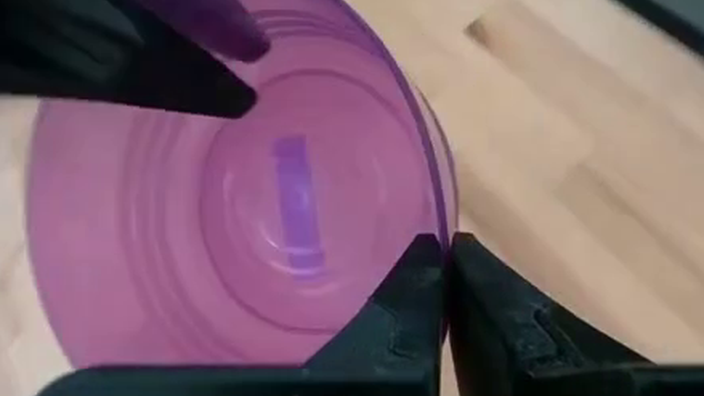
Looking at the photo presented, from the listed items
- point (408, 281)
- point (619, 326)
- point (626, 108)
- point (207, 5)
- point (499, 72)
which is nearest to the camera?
point (408, 281)

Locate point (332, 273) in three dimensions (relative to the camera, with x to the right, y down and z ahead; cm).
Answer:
(-0.5, 2.1, 15.1)

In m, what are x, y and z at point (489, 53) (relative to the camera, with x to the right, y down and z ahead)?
(0.098, -0.103, 0.358)

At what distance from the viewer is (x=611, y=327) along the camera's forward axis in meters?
0.262

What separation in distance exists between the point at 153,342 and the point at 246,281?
0.030 meters

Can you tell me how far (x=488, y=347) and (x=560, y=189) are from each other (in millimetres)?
253

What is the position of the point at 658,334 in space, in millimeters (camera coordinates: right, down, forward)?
(157, 70, 254)

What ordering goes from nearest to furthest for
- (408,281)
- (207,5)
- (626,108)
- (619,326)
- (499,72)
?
(408,281) < (207,5) < (619,326) < (626,108) < (499,72)

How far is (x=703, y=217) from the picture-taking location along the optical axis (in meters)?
0.271

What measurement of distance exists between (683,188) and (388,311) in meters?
0.280

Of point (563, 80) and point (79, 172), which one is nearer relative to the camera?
point (79, 172)

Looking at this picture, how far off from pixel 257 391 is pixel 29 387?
38.3 centimetres

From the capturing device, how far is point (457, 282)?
8.8 centimetres

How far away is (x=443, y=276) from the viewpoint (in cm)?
8.6

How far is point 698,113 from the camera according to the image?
29.6cm

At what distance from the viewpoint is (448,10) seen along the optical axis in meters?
0.386

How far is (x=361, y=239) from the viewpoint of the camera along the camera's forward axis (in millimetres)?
147

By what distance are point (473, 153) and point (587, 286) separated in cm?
10.6

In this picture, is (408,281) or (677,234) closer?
(408,281)

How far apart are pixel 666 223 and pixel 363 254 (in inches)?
8.47

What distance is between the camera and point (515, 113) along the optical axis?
332 millimetres

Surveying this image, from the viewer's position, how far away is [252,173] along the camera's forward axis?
0.159m
